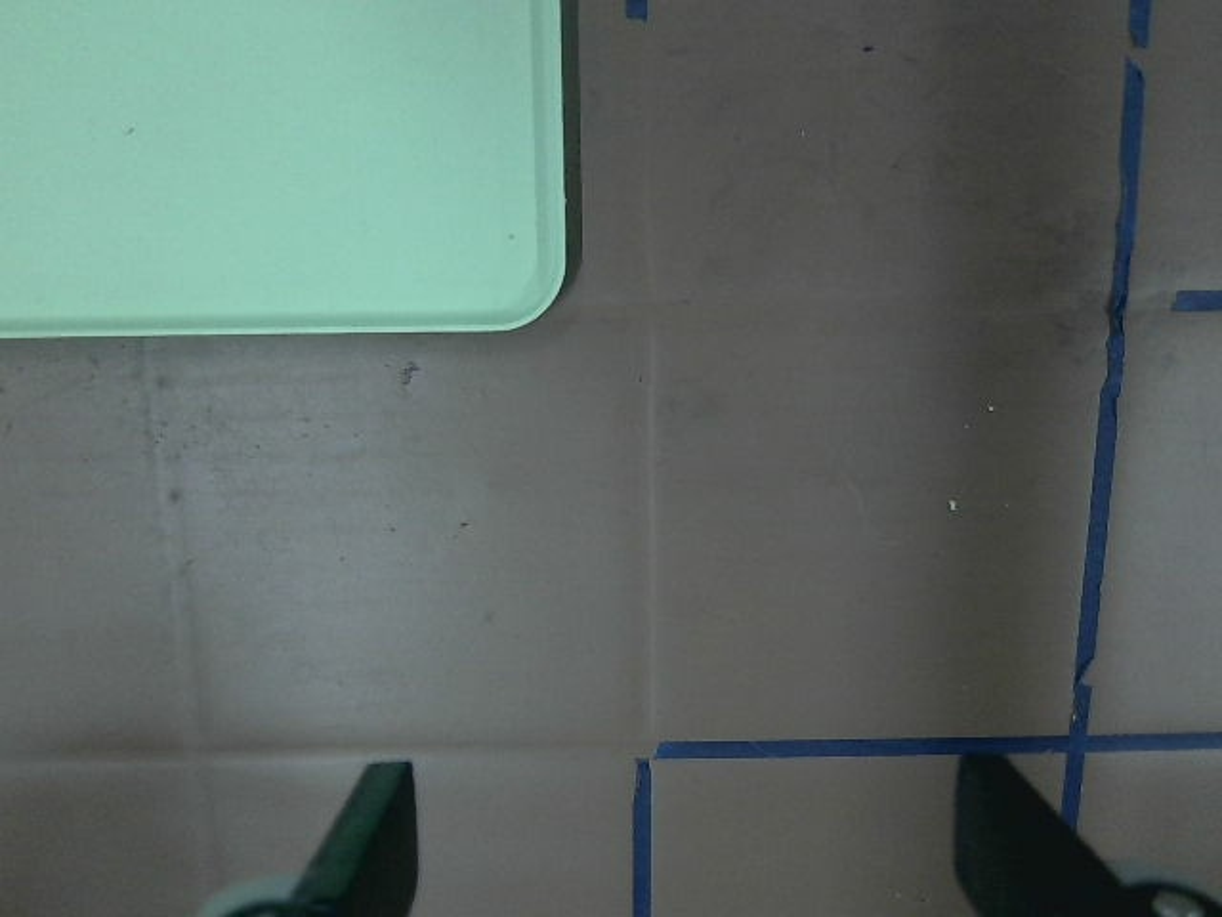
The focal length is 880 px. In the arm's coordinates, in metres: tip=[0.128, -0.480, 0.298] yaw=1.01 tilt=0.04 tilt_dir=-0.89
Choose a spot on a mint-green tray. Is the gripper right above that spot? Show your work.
Mint-green tray: pixel (268, 153)
Going straight down, the gripper lands at: (647, 498)
Gap right in the image ≈ -0.179 m
Gap up in the image ≈ 0.171 m
Image right, in the arm's axes = (cos(yaw), sin(yaw)) = (cos(1.01), sin(1.01)) = (0.532, 0.847)
Image up, in the arm's axes = (-sin(yaw), cos(yaw)) = (-0.847, 0.532)
Move = gap right * image right + gap up * image up = -0.179 * (0.532, 0.847) + 0.171 * (-0.847, 0.532) = (-0.240, -0.061) m
New position = tip + move = (0.128, -0.480) + (-0.240, -0.061) = (-0.112, -0.541) m
Distance to move = sqrt((-0.240)^2 + (-0.061)^2) = 0.248 m
Lined up (within 0.02 m)? 0.248 >= 0.02, so no
